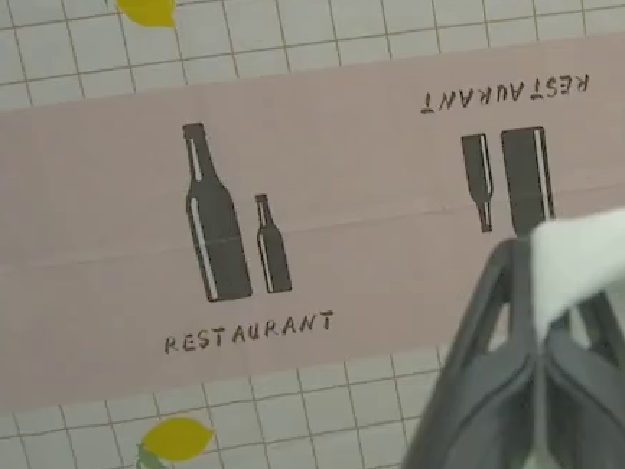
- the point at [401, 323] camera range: 29 inches
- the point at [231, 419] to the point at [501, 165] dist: 15 inches
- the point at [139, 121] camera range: 29 inches
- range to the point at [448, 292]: 29 inches
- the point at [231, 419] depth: 31 inches
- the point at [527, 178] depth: 27 inches
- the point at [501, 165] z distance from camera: 27 inches
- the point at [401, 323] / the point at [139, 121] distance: 13 inches
